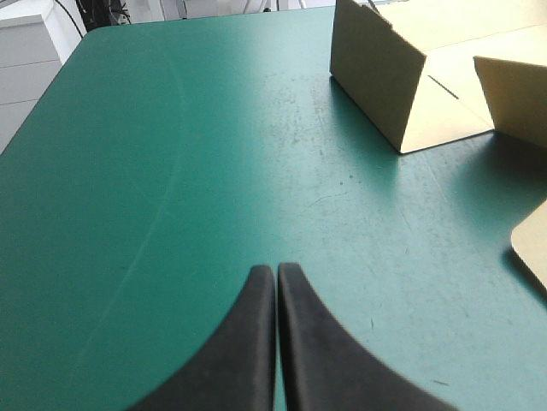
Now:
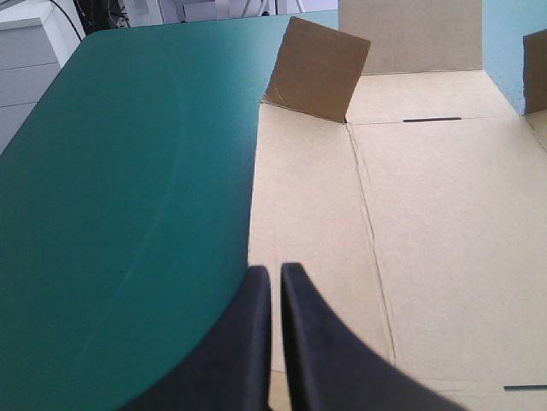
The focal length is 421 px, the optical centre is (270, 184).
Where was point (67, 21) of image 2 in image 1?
[68, 18]
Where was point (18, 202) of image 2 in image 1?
[20, 199]
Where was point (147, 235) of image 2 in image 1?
[151, 232]
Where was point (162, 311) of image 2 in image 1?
[167, 308]
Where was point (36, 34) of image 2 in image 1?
[36, 31]
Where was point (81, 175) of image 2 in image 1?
[84, 173]
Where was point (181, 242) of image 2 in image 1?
[185, 239]
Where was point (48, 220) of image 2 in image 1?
[51, 217]
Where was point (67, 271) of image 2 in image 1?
[71, 269]
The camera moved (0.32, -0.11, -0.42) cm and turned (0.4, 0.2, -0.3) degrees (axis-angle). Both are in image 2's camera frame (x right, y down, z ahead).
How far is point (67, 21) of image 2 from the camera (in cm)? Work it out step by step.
Same point in image 1: (68, 18)
Lens distortion: small
Without the rotation = (68, 18) rotated by (-0.4, -0.2, 0.3) degrees = (68, 20)
Parallax in x = 68 - 67 = 1 px, too small to triangulate
Depth ~ 149.7 cm
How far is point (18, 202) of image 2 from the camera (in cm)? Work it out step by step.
Same point in image 1: (20, 199)
Lens distortion: small
Without the rotation = (20, 199) rotated by (-0.4, -0.2, 0.3) degrees = (18, 201)
Parallax in y = 201 - 202 = -1 px, too small to triangulate
Depth ~ 41.1 cm
